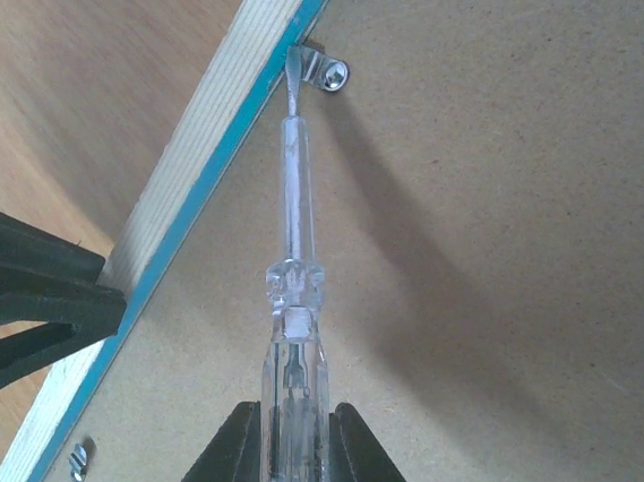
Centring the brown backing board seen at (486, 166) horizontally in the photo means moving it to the left.
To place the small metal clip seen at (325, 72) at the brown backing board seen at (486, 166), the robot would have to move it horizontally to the right in the image.
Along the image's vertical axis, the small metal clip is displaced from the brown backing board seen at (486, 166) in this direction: up.
